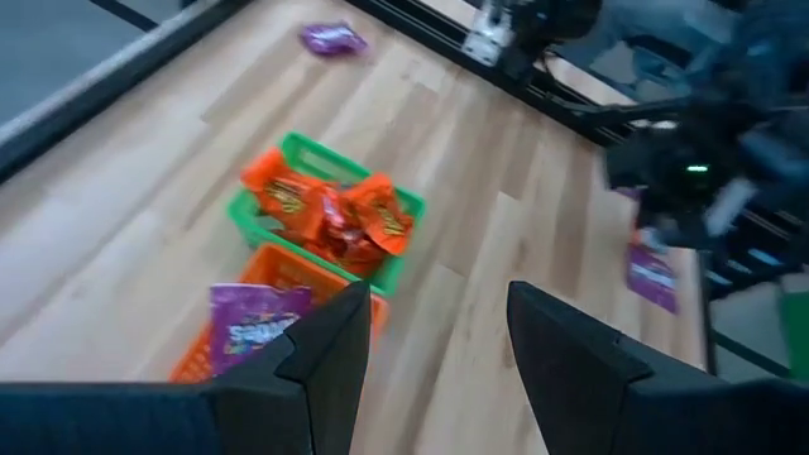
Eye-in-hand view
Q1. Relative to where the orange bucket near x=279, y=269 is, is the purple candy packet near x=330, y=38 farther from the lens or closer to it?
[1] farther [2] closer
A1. [1] farther

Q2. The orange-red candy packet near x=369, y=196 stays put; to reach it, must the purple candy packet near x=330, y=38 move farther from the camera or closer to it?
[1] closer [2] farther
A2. [1] closer

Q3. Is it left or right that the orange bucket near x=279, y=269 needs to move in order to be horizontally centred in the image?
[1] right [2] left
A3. [1] right

